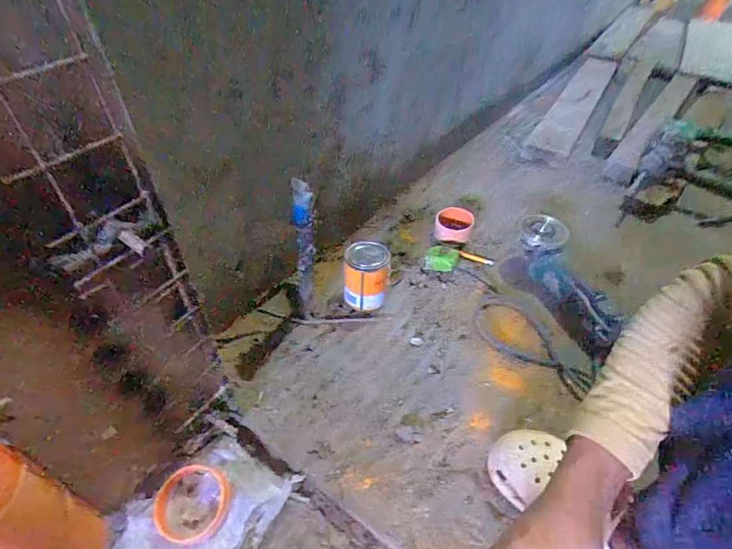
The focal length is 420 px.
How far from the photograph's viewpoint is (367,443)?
62.3 cm

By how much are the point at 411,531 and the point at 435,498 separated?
52 millimetres

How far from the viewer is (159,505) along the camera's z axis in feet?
1.75

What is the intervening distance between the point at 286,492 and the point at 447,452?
233 millimetres

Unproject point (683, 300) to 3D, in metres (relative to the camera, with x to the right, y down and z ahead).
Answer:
(0.279, 0.023, 0.366)

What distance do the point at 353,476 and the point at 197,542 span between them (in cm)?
21.2

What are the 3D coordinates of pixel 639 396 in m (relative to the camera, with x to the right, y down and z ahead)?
(0.229, 0.102, 0.348)

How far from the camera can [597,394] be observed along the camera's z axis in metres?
0.36

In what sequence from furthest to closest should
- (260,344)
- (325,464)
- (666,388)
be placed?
(260,344), (325,464), (666,388)

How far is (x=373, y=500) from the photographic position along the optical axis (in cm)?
56.9

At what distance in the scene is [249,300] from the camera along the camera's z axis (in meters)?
0.74

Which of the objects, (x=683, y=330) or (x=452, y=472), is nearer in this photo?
(x=683, y=330)

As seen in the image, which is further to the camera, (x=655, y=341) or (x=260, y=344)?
(x=260, y=344)

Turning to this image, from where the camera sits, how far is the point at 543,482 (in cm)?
52.8

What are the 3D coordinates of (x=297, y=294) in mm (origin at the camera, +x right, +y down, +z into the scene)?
(-125, 37, 755)

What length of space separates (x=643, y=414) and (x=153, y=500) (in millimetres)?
568

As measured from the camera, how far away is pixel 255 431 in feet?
2.00

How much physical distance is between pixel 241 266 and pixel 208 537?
0.39 metres

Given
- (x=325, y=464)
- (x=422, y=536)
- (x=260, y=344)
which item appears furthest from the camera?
(x=260, y=344)

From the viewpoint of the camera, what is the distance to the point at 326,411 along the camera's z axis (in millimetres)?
648

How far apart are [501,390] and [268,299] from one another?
16.53 inches

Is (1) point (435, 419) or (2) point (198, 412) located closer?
(2) point (198, 412)

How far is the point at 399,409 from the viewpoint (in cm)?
65.4
